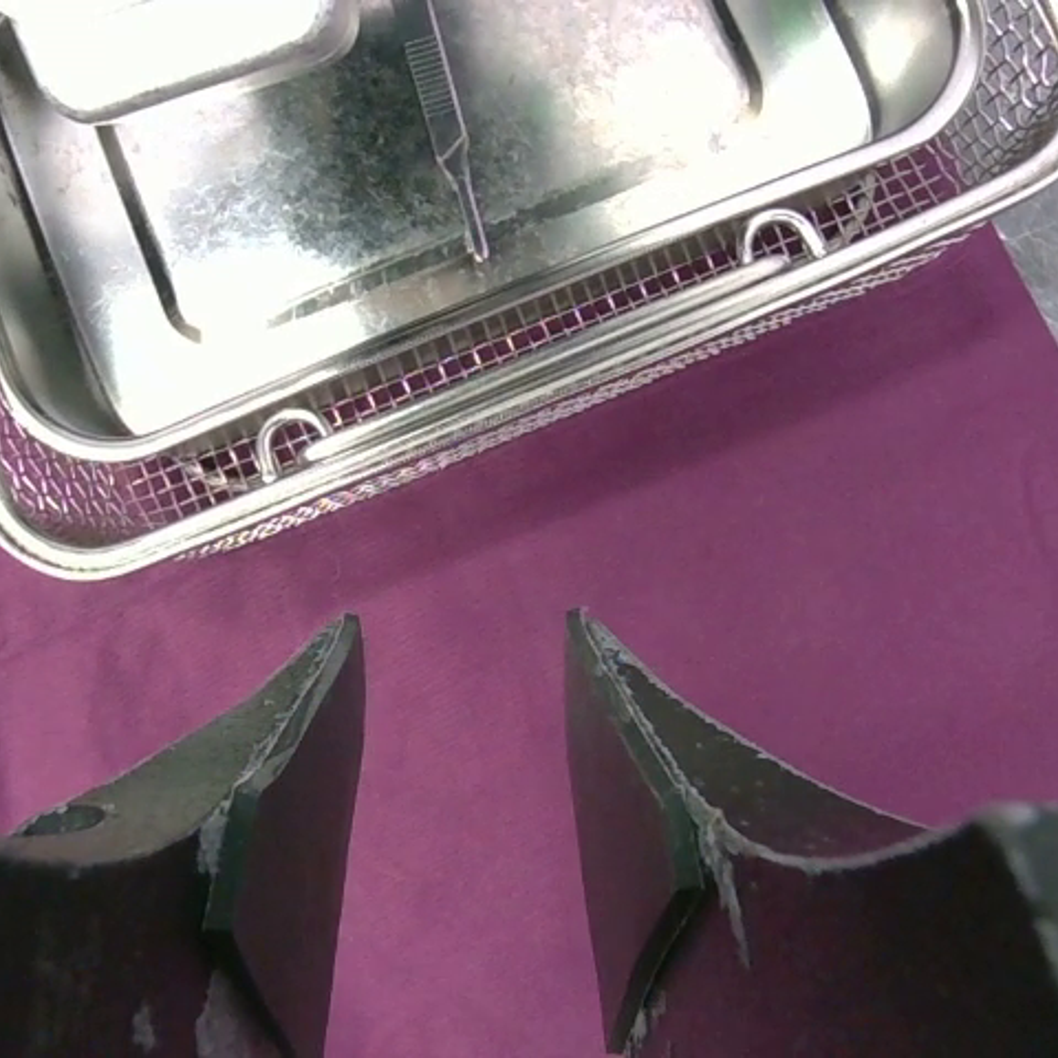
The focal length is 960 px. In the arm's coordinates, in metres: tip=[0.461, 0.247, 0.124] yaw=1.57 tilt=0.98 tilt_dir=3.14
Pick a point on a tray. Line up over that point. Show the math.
Tray: at (102, 497)
Where the gripper would land: (466, 630)
Gap right in the image ≈ -0.080 m
Gap up in the image ≈ 0.030 m
Image right, in the arm's axes = (cos(yaw), sin(yaw)) = (cos(1.57), sin(1.57)) = (0.001, 1.000)
Image up, in the arm's axes = (-sin(yaw), cos(yaw)) = (-1.000, 0.001)
Move = gap right * image right + gap up * image up = -0.080 * (0.001, 1.000) + 0.030 * (-1.000, 0.001) = (-0.030, -0.080) m
Goal = tip + move = (0.461, 0.247) + (-0.030, -0.080) = (0.431, 0.167) m
Distance to move = sqrt((-0.030)^2 + (-0.080)^2) = 0.085 m
Already lined up (within 0.02 m)? 0.085 >= 0.02, so no
